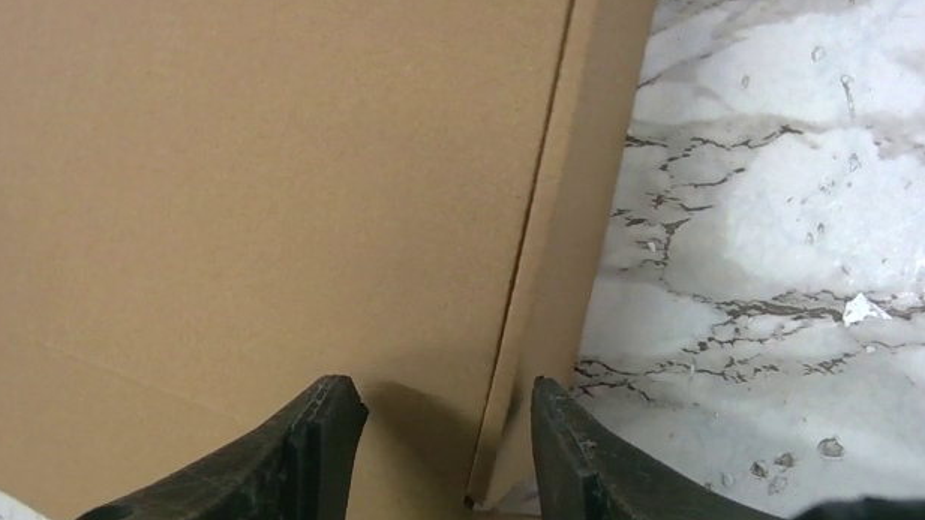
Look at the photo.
- the box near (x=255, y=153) lateral offset from jaws: left by 0.049 m
- the box forward offset from fingertips along the approach axis: 0.057 m
